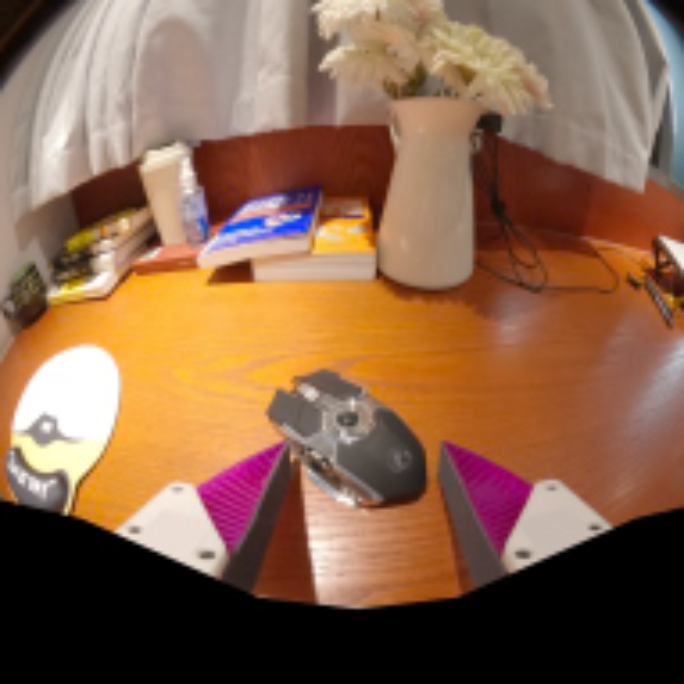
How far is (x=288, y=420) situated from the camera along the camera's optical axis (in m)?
0.204

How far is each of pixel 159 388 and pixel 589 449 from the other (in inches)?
15.19

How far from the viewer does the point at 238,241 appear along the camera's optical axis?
358mm

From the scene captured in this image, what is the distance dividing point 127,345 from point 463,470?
359 mm

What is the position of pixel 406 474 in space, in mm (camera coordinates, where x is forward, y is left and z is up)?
(172, -37, -79)

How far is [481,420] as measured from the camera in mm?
224

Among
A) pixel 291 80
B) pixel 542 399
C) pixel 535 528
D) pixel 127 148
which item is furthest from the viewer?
pixel 127 148

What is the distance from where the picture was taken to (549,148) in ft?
0.975

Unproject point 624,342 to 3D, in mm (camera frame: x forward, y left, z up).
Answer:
(271, -355, -7)

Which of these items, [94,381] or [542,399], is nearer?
[542,399]

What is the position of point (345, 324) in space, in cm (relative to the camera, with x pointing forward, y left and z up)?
(31.7, -0.3, 1.8)

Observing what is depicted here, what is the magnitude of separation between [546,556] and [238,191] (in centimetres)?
60.5

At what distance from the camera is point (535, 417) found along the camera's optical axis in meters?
0.219

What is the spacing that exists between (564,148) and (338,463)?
0.466 m

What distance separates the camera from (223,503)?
0.099 m

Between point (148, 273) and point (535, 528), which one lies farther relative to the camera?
point (148, 273)

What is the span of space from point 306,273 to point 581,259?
0.485 metres

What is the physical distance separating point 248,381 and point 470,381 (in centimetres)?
19.3

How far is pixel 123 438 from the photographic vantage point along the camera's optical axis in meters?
0.215

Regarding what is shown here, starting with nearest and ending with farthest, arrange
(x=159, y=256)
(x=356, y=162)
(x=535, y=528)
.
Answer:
(x=535, y=528), (x=159, y=256), (x=356, y=162)

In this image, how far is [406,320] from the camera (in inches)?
12.53

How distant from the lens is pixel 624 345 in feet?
0.873

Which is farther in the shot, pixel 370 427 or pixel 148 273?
pixel 148 273
